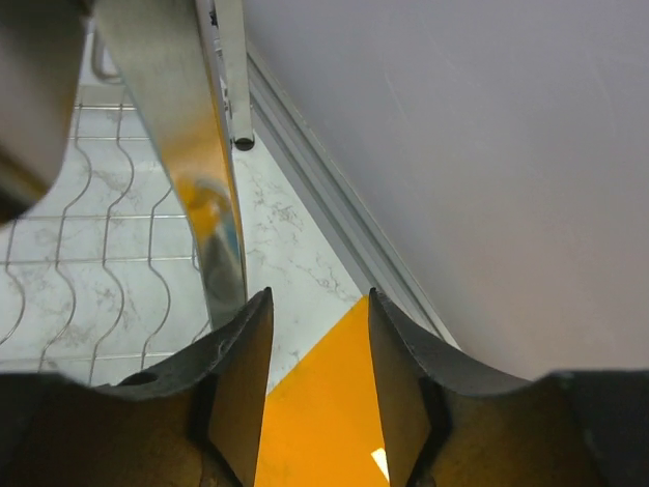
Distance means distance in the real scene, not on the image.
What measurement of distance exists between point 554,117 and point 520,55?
0.128ft

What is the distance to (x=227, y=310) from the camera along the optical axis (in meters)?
0.200

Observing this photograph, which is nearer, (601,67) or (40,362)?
(601,67)

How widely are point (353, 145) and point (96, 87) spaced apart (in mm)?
300

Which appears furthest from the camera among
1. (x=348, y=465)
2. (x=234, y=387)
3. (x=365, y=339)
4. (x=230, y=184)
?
(x=365, y=339)

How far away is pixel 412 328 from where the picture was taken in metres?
0.105

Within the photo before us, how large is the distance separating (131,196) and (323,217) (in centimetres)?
20.3

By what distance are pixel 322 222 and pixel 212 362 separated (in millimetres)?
362

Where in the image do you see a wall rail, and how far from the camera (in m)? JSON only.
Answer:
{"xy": [338, 224], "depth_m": 0.457}

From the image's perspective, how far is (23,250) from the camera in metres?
0.387

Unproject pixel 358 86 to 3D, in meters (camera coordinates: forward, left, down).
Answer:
(0.381, -0.032, -0.148)

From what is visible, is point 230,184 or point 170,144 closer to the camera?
point 170,144

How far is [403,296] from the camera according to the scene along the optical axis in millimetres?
447

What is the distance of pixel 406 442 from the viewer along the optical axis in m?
0.080

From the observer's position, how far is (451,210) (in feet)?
1.133

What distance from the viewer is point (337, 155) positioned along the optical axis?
49.5 cm

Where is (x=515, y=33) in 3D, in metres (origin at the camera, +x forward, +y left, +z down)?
(0.219, -0.104, -0.114)

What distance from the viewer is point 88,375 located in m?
0.356
